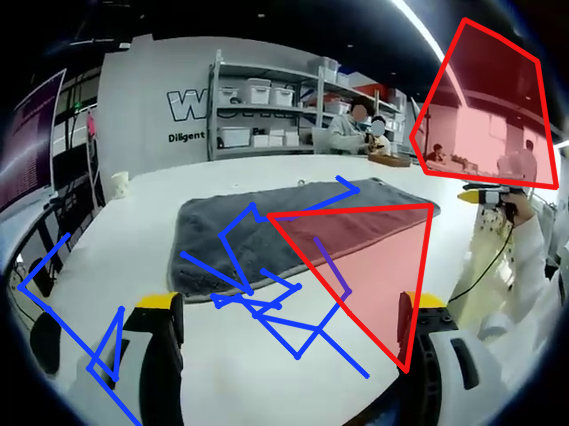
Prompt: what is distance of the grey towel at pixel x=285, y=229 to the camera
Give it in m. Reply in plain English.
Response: The grey towel at pixel x=285, y=229 sits 0.326 m from the camera.

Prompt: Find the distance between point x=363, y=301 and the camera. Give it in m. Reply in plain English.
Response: Along the camera's viewing axis, point x=363, y=301 is 0.189 m out.

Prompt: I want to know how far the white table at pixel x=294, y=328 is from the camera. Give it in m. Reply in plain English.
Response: The distance between the lens and the white table at pixel x=294, y=328 is 0.159 m.

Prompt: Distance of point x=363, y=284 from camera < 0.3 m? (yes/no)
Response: Yes

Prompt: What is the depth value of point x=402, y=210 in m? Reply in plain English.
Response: In camera coordinates, point x=402, y=210 has a depth of 0.431 m.

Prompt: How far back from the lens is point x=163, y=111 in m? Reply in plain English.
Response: The camera sees point x=163, y=111 at a depth of 1.864 m.

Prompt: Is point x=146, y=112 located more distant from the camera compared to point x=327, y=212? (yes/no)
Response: Yes

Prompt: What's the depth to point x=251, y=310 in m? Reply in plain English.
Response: Point x=251, y=310 sits 0.177 m from the camera.

